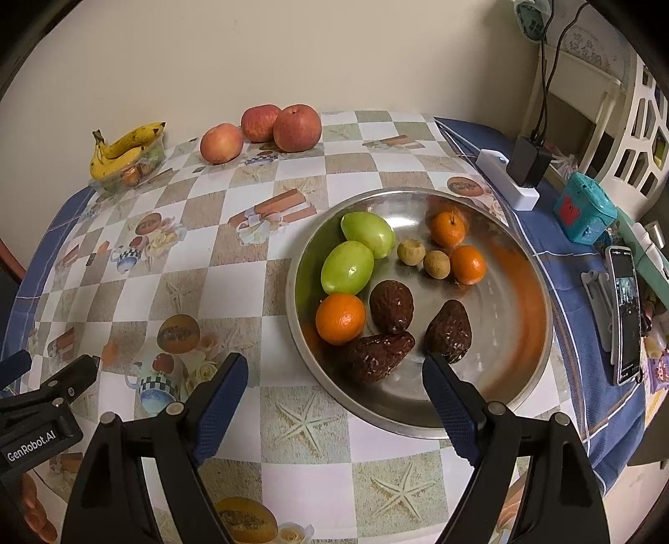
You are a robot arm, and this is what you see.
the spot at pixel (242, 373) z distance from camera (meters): 0.11
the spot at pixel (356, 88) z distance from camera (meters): 0.40
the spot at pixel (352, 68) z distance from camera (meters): 0.36
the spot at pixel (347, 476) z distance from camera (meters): 0.15
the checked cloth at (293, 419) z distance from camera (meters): 0.17
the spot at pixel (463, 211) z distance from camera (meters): 0.24
